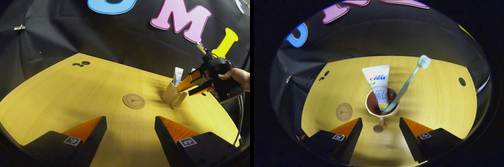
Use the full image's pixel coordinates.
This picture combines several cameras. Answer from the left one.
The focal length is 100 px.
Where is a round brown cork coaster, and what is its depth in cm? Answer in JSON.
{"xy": [134, 100], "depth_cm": 34.9}
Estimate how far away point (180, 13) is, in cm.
41.4
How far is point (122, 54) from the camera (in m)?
0.599
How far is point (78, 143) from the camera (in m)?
0.062
